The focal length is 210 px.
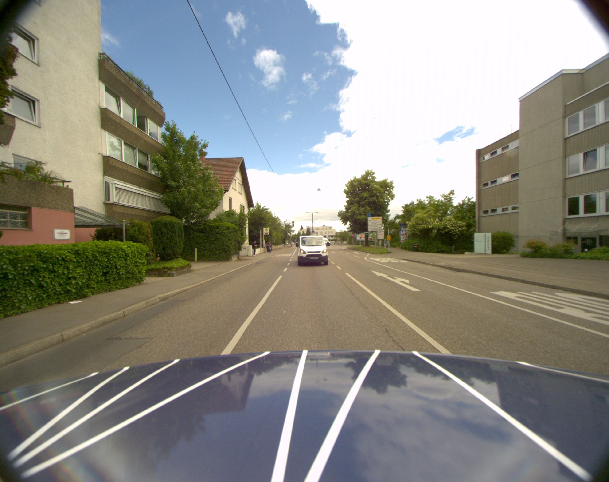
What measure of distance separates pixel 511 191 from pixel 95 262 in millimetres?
32128

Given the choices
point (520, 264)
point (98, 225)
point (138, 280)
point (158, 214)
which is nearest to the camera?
point (138, 280)

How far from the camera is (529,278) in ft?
30.0

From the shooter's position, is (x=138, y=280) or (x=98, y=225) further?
(x=98, y=225)

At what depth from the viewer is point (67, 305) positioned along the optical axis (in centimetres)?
547

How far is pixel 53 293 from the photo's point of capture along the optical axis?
5.20 meters

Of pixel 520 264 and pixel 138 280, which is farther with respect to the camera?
pixel 520 264

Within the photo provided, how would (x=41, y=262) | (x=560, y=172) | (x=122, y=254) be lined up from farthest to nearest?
(x=560, y=172), (x=122, y=254), (x=41, y=262)

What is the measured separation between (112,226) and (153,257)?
104 inches

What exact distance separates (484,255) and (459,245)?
11.4m

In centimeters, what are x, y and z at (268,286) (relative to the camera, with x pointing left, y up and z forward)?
(142, -166, 829)

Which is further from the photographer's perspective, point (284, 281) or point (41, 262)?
point (284, 281)

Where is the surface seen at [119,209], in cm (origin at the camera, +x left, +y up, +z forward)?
(1115, 201, 1278)

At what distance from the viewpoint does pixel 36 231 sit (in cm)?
725

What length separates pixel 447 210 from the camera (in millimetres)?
28943

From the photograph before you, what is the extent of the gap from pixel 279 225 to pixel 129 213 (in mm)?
34976

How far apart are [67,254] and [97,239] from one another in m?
6.24

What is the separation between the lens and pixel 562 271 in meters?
10.6

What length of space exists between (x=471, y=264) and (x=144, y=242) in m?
19.7

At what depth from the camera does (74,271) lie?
5.73m

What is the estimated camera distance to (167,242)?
410 inches

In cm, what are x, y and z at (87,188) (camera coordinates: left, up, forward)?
(1164, 294, 1142)

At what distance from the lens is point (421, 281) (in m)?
9.58
